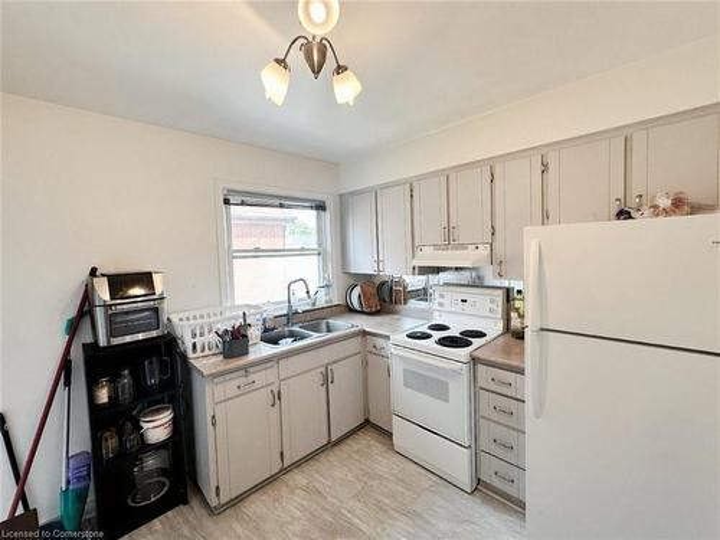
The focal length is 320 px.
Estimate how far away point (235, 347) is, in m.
2.064
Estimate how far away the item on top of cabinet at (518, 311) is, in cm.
231.4
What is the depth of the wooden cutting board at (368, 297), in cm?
326.6
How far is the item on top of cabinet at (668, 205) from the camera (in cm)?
150.4
